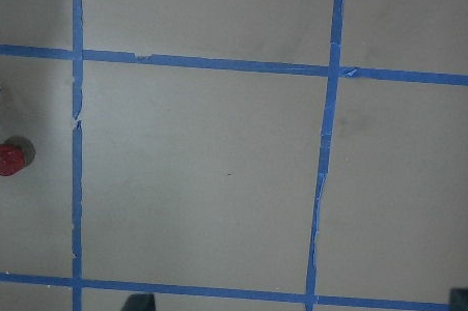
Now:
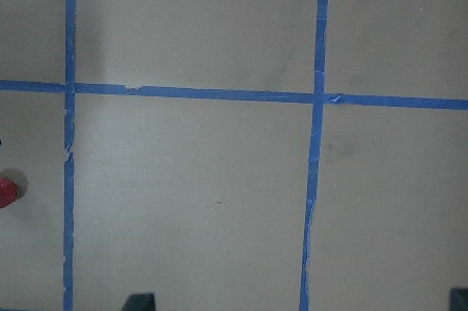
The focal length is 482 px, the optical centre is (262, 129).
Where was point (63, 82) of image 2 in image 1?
[71, 48]
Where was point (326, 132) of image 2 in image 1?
[340, 106]
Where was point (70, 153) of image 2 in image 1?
[78, 121]
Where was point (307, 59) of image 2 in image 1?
[323, 30]
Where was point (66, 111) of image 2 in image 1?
[74, 78]
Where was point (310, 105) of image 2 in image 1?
[325, 78]
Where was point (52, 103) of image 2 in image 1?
[59, 69]
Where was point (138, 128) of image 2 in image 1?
[148, 97]
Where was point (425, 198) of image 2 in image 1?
[437, 175]
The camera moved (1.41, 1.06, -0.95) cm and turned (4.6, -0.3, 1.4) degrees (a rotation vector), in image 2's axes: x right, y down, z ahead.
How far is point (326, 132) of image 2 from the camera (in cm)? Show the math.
Same point in image 1: (340, 106)
Lens distortion: small
Corrected for the turn = (340, 106) rotated by (-4.6, 0.3, -1.4) degrees = (342, 143)
Disparity in x = 342 − 326 = 16 px
Pixels from centre = 342 − 262 = 80 px
Depth = (focal length × move right − pixels from centre × move ahead) / disparity = (482 × 1.41 − 80 × (-0.95)) / 16 = (679.62 − (-76)) / 16 = 755.62 / 16 = 47.2 cm
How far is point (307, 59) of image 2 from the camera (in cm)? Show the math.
Same point in image 1: (323, 30)
Lens distortion: small
Corrected for the turn = (323, 30) rotated by (-4.6, 0.3, -1.4) degrees = (323, 68)
Disparity in x = 323 − 307 = 16 px
Pixels from centre = 323 − 262 = 61 px
Depth = (focal length × move right − pixels from centre × move ahead) / disparity = (482 × 1.41 − 61 × (-0.95)) / 16 = (679.62 − (-57.95)) / 16 = 737.57 / 16 = 46.1 cm
